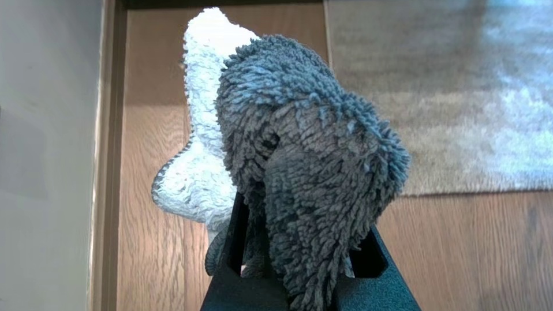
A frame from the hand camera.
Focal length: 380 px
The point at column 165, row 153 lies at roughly 69.2 cm from the camera.
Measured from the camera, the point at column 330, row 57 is 74.6 cm away.
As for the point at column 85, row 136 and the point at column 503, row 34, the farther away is the point at column 503, row 34.
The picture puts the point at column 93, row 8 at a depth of 63.8 cm.
